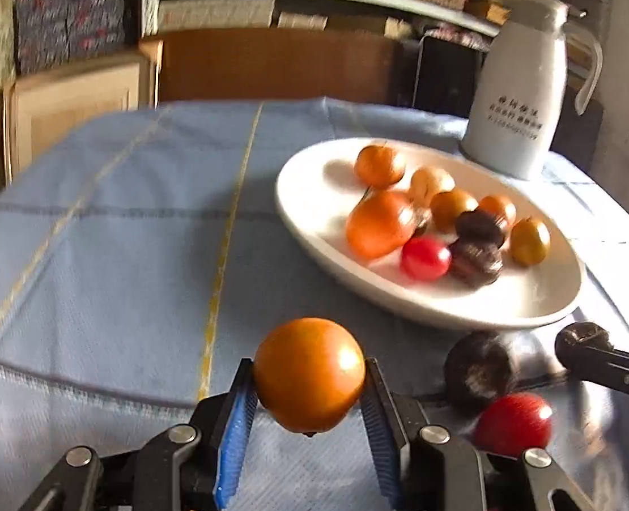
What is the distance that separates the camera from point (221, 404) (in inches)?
3.50

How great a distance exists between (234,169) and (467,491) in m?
0.344

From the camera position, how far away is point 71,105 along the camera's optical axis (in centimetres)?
89.5

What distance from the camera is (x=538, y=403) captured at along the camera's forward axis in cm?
12.3

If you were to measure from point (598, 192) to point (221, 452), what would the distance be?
68.4 cm

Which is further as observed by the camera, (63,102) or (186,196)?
(63,102)

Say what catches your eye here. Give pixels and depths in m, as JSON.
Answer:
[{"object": "plate", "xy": [528, 302], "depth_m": 0.214}, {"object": "orange fruit", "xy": [310, 373], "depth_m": 0.095}]

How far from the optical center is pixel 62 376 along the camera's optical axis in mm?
142

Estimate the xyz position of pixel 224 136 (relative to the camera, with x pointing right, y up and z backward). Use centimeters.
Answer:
(-11.6, 15.6, -42.6)

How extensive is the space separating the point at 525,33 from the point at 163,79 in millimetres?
1060

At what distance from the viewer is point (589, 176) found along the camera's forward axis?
1.247 metres

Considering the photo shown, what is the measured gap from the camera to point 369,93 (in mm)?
1140

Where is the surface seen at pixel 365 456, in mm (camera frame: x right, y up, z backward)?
(23, -88, -135)

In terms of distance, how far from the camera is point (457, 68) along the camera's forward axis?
101.8 cm

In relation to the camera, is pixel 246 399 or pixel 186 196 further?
pixel 186 196

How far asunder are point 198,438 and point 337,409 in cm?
4.3

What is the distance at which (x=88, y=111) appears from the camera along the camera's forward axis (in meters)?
0.923

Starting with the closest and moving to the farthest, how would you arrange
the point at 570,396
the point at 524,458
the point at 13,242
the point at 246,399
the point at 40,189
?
the point at 524,458
the point at 246,399
the point at 570,396
the point at 13,242
the point at 40,189
